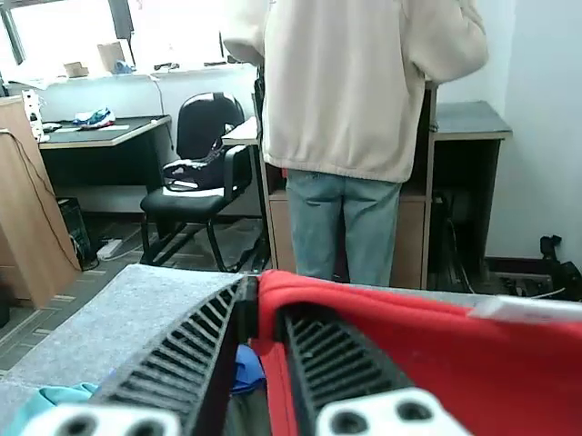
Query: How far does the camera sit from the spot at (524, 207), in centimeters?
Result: The camera is separated from the spot at (524, 207) by 178.1 centimeters.
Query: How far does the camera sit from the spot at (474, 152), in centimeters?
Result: The camera is separated from the spot at (474, 152) by 184.7 centimeters.
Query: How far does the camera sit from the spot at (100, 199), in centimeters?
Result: The camera is separated from the spot at (100, 199) by 261.7 centimeters.
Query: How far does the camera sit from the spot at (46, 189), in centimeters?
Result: The camera is separated from the spot at (46, 189) by 198.6 centimeters.
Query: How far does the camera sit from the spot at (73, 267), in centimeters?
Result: The camera is separated from the spot at (73, 267) by 216.4 centimeters.
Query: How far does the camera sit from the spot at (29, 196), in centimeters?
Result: The camera is separated from the spot at (29, 196) by 188.6 centimeters.
